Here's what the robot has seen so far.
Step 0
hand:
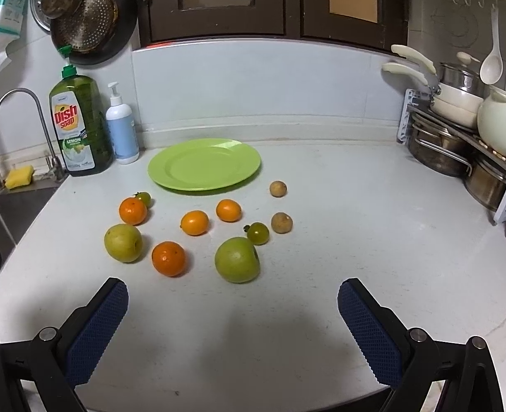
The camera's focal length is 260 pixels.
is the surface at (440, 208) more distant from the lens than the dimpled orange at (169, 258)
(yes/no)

yes

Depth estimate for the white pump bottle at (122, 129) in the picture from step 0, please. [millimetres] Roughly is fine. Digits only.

477

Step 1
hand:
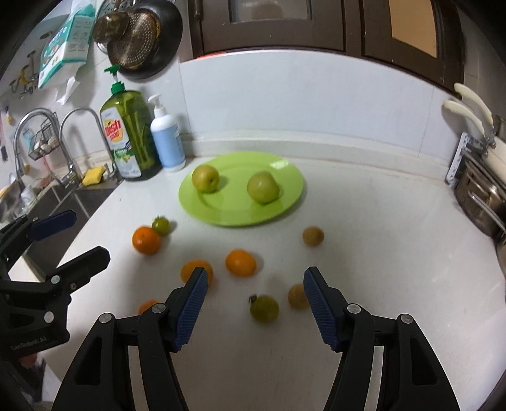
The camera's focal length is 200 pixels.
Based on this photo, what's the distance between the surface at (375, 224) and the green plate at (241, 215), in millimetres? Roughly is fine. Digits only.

216

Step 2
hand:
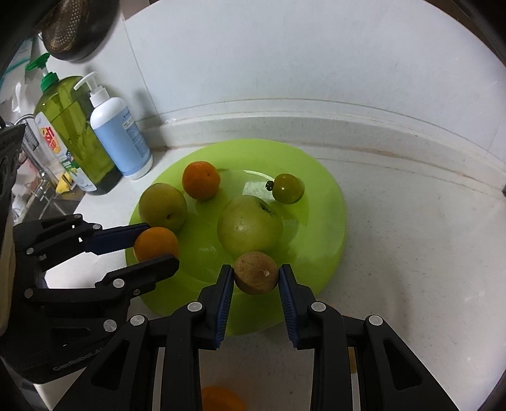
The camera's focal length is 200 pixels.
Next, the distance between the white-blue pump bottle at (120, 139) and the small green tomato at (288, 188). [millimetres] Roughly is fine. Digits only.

231

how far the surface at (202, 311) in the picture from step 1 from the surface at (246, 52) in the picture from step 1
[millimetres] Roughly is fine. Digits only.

452

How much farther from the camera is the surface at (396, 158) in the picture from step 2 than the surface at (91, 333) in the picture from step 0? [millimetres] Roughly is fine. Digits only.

148

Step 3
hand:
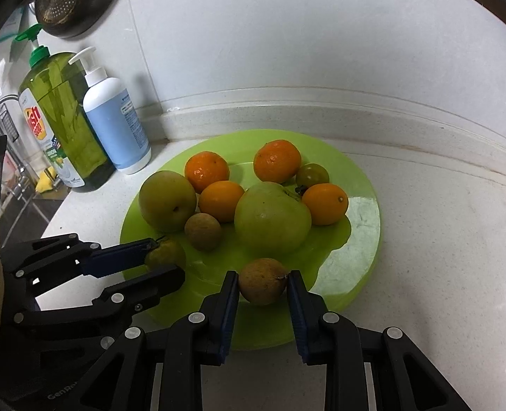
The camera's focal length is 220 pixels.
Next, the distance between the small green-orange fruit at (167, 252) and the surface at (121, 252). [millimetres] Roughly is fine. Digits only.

33

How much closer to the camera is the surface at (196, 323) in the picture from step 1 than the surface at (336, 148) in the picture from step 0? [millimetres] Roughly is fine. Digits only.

422

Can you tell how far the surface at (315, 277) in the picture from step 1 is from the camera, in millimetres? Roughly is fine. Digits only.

100

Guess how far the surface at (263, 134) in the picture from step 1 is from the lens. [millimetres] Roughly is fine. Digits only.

418

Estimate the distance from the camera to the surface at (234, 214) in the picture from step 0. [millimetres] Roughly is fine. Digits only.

358

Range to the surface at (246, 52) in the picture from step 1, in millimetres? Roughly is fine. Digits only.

292

